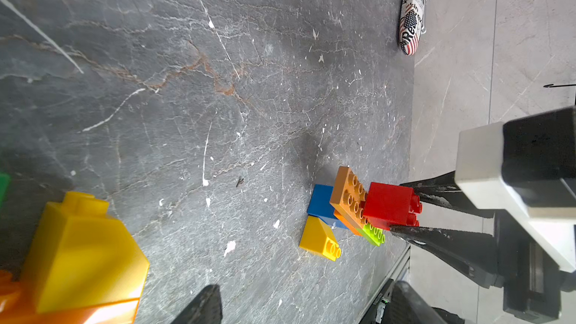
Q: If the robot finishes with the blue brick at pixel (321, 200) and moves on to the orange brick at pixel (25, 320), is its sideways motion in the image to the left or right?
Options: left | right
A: left
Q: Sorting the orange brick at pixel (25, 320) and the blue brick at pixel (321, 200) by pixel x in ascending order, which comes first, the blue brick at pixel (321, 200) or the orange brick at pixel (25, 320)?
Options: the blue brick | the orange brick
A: the orange brick
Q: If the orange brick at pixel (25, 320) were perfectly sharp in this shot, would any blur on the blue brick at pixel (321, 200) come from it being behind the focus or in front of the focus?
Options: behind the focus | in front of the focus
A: behind the focus
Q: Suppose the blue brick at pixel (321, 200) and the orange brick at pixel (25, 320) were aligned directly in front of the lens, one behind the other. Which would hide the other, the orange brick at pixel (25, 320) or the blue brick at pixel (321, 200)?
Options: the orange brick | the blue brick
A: the orange brick
